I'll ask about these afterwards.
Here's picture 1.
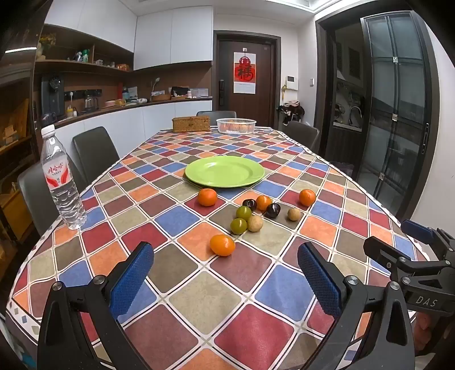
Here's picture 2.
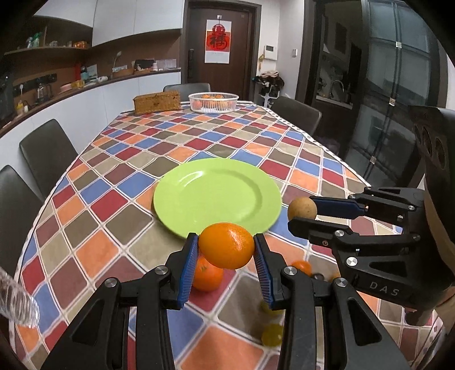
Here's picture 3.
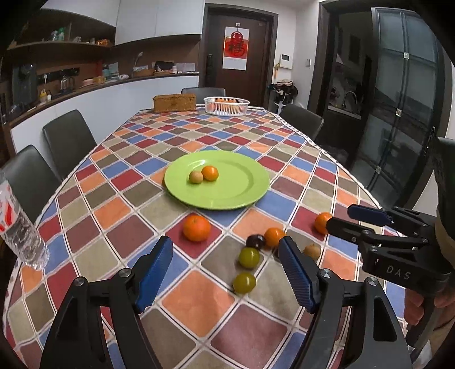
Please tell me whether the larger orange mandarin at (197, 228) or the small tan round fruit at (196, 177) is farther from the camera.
small tan round fruit
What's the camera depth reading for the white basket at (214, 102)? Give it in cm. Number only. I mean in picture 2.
77
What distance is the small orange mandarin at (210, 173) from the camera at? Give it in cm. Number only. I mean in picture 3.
36
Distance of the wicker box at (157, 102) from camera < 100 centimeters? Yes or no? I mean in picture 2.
Yes
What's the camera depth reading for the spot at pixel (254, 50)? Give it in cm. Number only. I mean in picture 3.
183
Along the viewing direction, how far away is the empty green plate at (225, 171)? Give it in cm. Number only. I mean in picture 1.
51
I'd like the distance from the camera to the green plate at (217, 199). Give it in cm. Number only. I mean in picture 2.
31
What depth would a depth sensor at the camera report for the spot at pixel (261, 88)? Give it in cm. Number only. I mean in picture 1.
229
